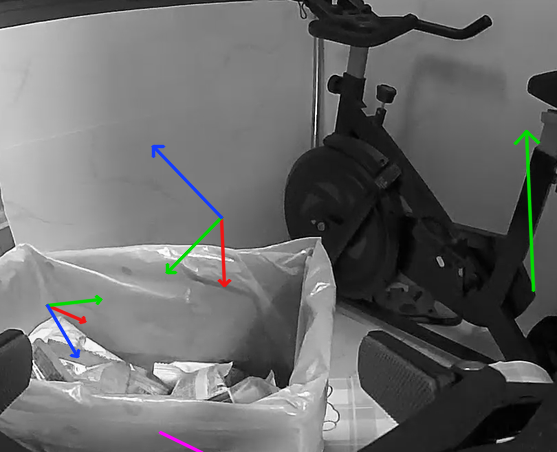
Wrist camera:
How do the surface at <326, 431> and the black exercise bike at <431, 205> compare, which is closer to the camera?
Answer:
the surface at <326, 431>
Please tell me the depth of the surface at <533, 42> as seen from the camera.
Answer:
about 1.15 m
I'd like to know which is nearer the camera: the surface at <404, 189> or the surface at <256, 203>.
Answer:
the surface at <404, 189>
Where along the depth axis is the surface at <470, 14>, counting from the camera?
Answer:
about 1.27 m
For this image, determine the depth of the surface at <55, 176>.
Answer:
about 1.23 m
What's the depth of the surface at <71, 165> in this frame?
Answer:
about 1.25 m
